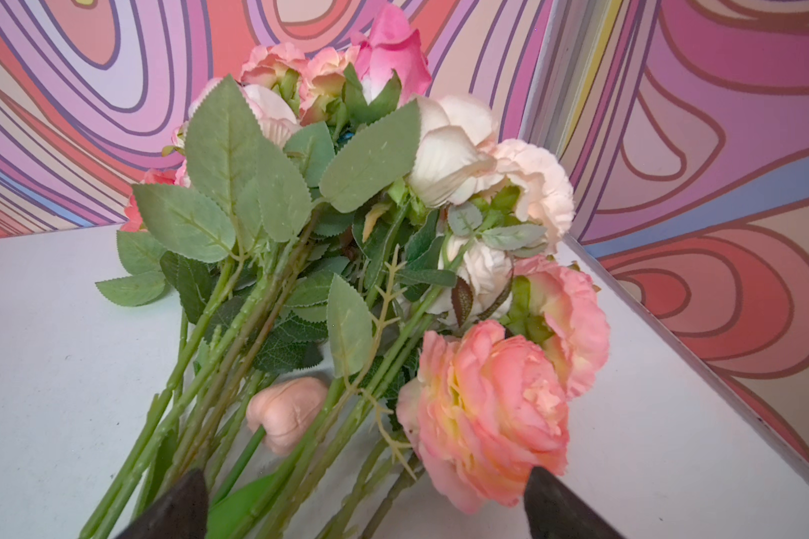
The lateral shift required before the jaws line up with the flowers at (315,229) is 0.02 meters to the left.
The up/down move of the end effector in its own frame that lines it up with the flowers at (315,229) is 0.03 meters up.
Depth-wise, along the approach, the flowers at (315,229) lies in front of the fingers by 0.12 meters.
